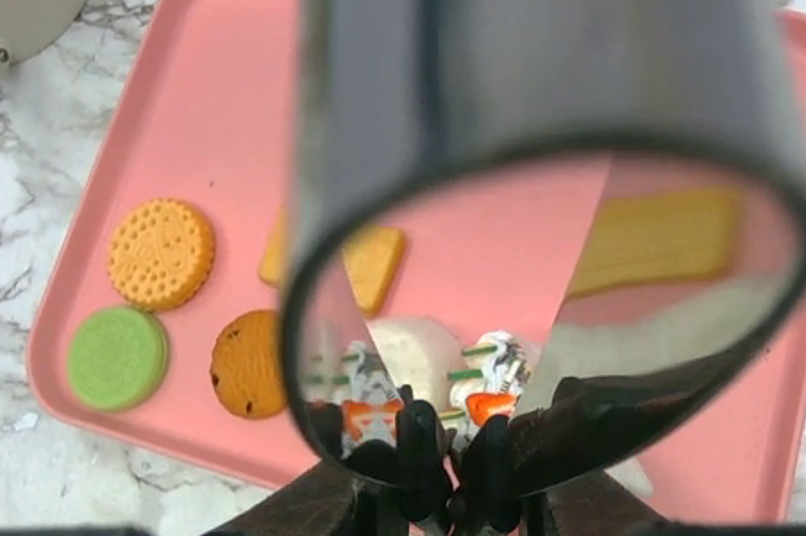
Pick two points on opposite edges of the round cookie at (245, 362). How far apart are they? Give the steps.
Physical span ≈ 4.2 cm
Endpoints: (241, 315), (251, 418)
Span in the image = √((251 − 241)² + (418 − 315)²) = 103 px
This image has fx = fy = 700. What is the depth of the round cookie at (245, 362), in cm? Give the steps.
Distance from the camera = focal length × physical span ÷ span in the image = 700 × 4.2 ÷ 103 = 28.5 cm
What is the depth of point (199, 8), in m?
0.330
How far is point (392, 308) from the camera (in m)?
0.276
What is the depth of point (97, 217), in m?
0.312
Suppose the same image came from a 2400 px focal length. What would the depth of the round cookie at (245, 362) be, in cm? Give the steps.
Distance from the camera = focal length × physical span ÷ span in the image = 2400 × 4.2 ÷ 103 = 97.9 cm
